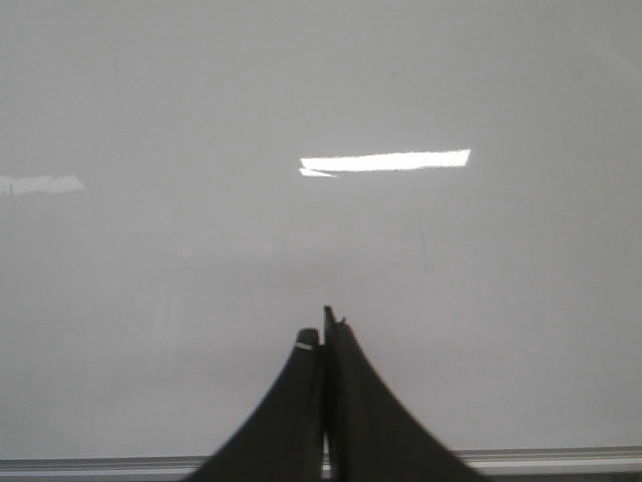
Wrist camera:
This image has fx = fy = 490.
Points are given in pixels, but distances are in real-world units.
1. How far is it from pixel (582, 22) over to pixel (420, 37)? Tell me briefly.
approx 0.105 metres
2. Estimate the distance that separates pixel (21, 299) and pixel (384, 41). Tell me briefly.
About 0.317 metres apart.
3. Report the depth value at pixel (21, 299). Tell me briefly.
Roughly 0.362 metres from the viewpoint.
